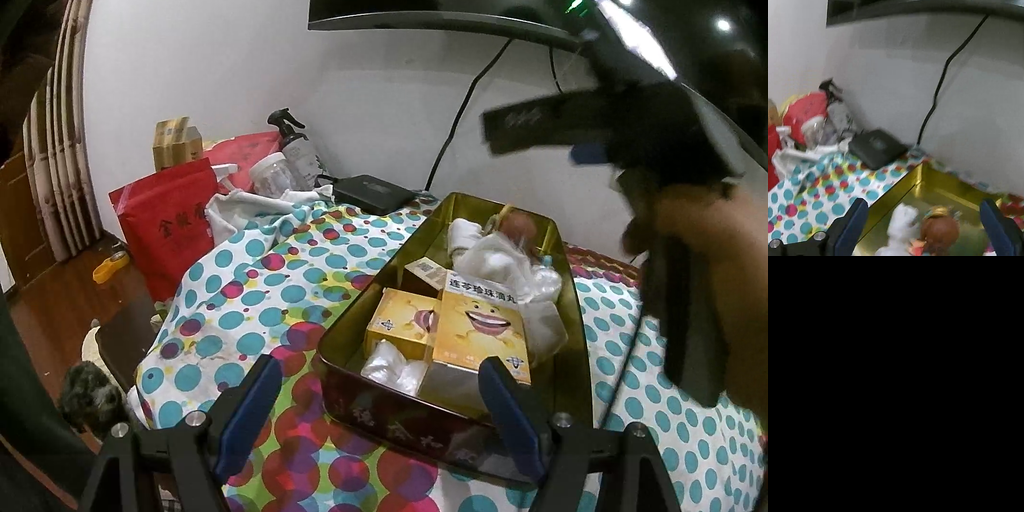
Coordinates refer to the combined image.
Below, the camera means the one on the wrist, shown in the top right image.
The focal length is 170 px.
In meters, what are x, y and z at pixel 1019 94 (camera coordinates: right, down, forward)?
(0.192, -0.062, 0.222)

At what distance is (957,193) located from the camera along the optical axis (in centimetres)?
26.5

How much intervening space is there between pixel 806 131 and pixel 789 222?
0.23 metres

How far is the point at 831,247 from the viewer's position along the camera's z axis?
64 millimetres

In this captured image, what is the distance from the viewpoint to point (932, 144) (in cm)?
37.1

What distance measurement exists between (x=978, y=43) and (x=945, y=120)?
0.531 ft

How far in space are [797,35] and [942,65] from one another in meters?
0.68

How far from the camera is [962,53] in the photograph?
26.3 cm

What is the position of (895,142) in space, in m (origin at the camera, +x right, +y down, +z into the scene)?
(-0.001, 0.035, 0.405)

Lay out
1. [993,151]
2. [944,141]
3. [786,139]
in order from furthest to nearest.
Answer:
[786,139] > [944,141] > [993,151]

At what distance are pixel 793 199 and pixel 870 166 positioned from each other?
17.6 cm

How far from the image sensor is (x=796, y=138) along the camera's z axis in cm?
44.4

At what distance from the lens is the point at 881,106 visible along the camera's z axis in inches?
16.90

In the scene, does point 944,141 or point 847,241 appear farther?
point 944,141

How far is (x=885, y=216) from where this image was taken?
24.3 cm

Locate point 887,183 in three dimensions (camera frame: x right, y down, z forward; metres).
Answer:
(-0.018, 0.105, 0.317)

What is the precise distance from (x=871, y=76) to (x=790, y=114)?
0.31m

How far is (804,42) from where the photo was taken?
0.57 meters

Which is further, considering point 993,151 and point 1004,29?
point 993,151

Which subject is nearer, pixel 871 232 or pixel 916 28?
pixel 871 232

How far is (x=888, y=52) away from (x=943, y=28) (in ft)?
0.44

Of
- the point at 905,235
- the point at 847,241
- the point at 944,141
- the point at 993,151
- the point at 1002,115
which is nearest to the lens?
the point at 847,241

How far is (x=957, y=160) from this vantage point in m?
0.34
